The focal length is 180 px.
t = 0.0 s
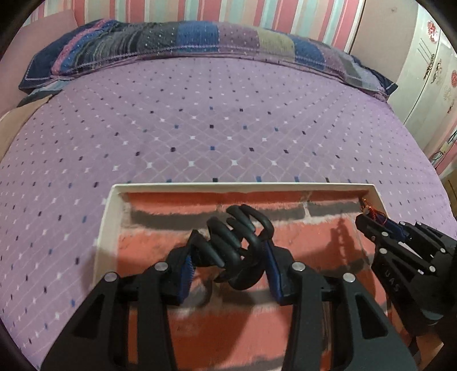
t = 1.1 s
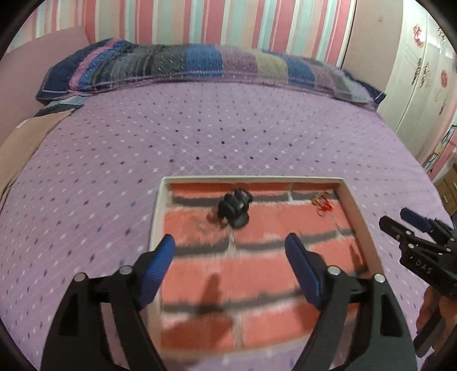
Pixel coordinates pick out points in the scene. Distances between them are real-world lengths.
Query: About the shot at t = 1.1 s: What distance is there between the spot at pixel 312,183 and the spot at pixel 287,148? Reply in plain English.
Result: About 120 mm, straight-line.
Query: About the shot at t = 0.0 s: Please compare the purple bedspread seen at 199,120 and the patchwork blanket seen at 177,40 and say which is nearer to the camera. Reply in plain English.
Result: The nearer one is the purple bedspread.
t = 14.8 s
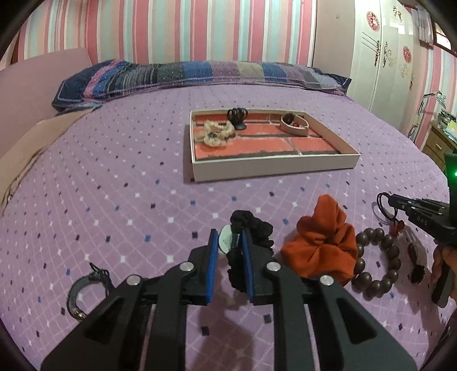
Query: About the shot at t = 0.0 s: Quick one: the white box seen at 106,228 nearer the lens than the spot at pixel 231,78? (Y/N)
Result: Y
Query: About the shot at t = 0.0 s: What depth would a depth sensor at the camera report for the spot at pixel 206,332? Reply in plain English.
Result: The depth is 112 mm.
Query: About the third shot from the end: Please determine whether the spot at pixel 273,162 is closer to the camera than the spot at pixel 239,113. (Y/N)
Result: Y
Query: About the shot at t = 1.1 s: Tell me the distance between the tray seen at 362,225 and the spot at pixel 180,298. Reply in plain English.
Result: Somewhere around 310 mm.
